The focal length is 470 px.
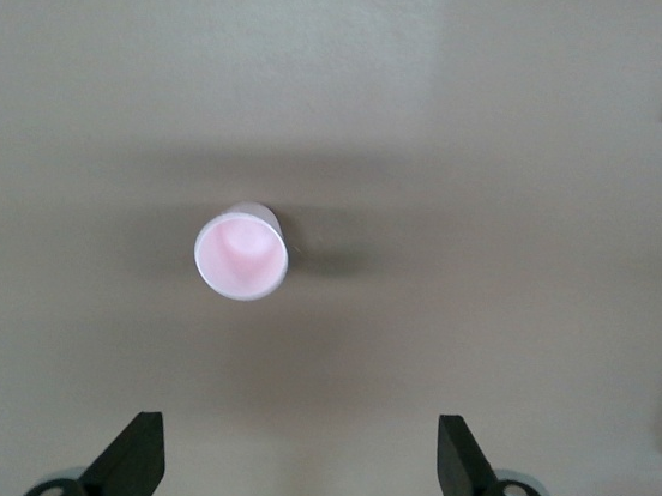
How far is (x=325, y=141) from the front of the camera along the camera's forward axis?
445 millimetres

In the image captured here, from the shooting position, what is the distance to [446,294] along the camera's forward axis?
20.01 inches

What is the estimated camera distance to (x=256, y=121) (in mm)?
434

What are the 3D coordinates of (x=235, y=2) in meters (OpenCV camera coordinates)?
(-0.082, -0.212, 0.399)

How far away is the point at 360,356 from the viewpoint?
0.528 metres

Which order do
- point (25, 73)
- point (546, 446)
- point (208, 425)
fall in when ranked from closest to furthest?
point (25, 73), point (208, 425), point (546, 446)

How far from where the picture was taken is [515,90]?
44.0 cm

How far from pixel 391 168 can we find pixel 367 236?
74mm

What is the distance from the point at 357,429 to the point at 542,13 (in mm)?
484

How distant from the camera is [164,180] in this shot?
44.7cm

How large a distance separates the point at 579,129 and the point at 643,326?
25.6 centimetres

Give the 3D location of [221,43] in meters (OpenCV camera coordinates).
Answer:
(-0.097, -0.181, 0.410)

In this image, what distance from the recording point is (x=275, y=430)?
55.5 centimetres

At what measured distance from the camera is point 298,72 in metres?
0.422

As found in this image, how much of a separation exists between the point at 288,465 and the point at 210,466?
0.095 meters

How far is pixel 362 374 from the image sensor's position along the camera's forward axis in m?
0.536

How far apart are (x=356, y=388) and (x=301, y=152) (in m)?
0.279

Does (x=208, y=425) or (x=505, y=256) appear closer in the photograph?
(x=505, y=256)

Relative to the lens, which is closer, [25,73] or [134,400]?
[25,73]

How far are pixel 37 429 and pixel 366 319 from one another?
400 mm

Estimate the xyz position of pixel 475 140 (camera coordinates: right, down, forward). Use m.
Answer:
(0.141, -0.105, 0.454)

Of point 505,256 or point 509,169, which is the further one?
point 505,256

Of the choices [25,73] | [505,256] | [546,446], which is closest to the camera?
[25,73]
